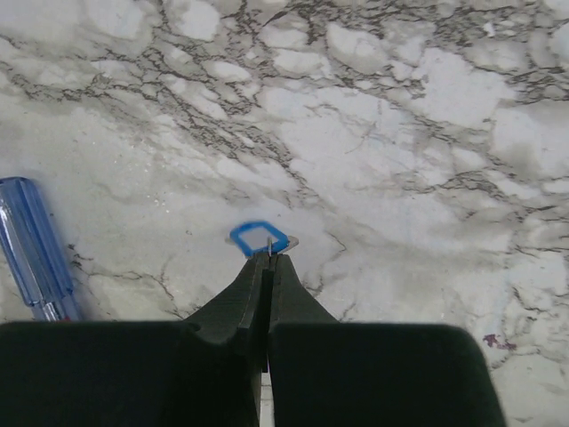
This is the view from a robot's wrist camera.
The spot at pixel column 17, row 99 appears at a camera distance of 0.186 metres.
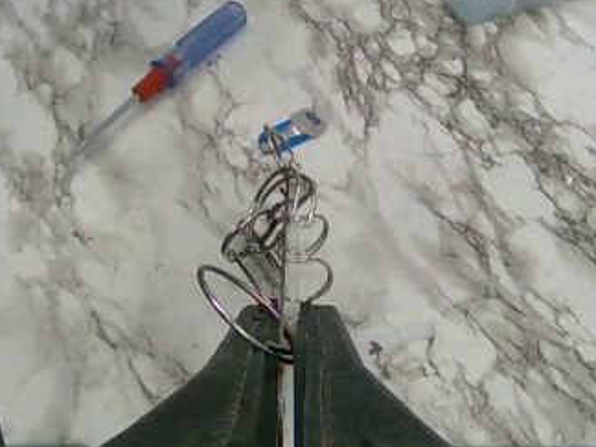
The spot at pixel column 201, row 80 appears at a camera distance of 0.548 metres.
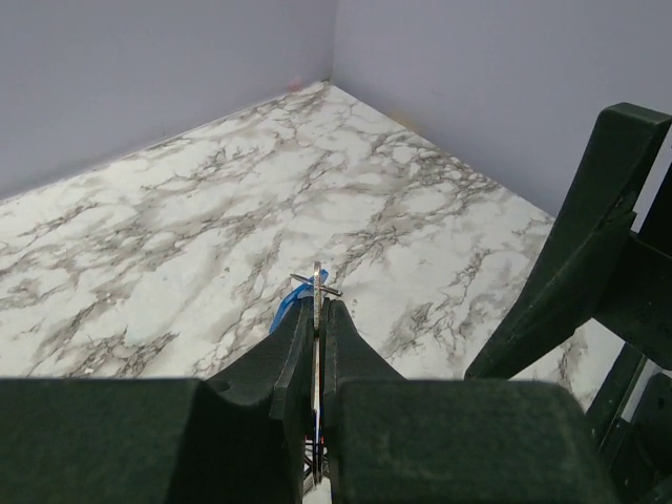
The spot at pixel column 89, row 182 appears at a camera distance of 0.598 metres.
